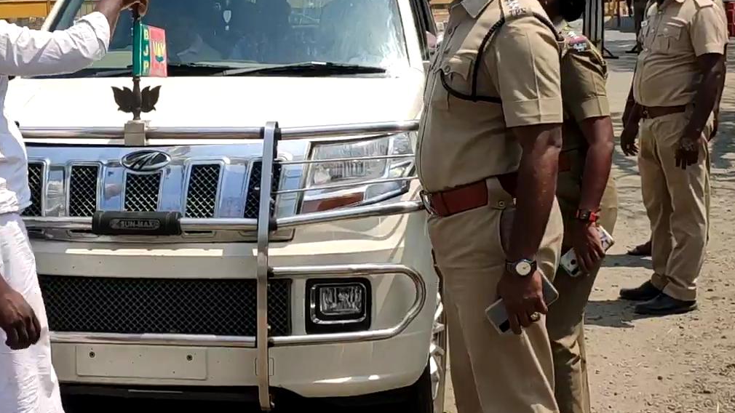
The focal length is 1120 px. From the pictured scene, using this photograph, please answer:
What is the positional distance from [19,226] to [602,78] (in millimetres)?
2005

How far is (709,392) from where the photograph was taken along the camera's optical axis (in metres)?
5.05

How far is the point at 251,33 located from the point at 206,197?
1.46m

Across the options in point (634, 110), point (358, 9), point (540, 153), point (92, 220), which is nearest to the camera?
point (540, 153)

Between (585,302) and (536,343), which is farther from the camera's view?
(585,302)

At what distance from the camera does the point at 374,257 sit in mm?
3766

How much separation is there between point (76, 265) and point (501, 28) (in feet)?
5.38

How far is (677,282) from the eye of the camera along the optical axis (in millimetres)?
6247

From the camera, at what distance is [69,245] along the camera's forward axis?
374cm

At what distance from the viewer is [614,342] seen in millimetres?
5789

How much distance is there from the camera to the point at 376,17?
5.02 metres

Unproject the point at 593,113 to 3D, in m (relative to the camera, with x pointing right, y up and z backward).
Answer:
(0.74, 0.31, -3.76)

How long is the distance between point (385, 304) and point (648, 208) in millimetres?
3229

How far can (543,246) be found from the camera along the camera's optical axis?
3.23m

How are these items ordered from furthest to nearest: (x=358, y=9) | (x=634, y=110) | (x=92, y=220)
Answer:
(x=634, y=110)
(x=358, y=9)
(x=92, y=220)

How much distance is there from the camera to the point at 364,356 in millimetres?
3797

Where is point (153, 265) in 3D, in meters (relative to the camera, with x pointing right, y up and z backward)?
(-0.71, -0.20, -3.69)

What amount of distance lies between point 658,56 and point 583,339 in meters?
2.58

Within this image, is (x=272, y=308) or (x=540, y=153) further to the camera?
(x=272, y=308)

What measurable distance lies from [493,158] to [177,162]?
1143 mm

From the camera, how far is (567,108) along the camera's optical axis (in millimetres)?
3804

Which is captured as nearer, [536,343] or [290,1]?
[536,343]

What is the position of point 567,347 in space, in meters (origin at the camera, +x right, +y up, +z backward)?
(0.68, -0.48, -3.95)
